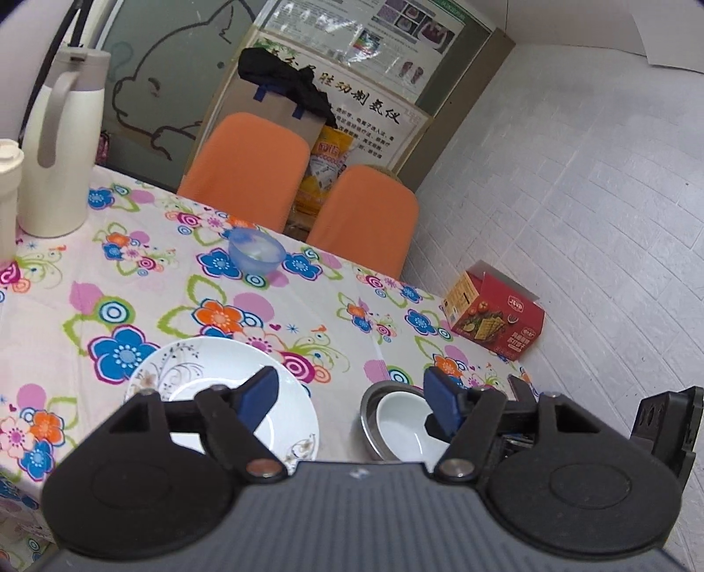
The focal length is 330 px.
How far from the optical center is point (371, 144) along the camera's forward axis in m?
1.472

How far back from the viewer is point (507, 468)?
5.6cm

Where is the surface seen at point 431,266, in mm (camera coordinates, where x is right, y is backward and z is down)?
(276, -1318, -104)

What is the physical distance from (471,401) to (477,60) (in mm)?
1722

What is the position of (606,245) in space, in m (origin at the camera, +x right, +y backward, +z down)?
(0.618, -0.663, -0.119)

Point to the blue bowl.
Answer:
(254, 255)

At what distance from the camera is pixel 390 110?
137.3 cm

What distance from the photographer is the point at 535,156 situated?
3.151 feet

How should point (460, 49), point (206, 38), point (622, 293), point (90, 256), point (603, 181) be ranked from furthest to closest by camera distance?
point (460, 49)
point (206, 38)
point (603, 181)
point (622, 293)
point (90, 256)

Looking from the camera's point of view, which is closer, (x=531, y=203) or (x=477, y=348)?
(x=477, y=348)

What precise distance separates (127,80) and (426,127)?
152.9 cm

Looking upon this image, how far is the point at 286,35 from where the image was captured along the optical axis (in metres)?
1.083

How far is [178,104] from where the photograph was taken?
1.186 metres

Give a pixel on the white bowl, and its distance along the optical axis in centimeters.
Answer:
(400, 422), 41.9 centimeters

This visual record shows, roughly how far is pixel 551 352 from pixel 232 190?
1.054 m

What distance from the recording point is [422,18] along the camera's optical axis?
43.26 inches

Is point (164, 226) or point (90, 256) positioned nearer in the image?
point (90, 256)

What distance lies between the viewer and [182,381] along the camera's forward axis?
0.941ft

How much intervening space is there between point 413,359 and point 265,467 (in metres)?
0.532
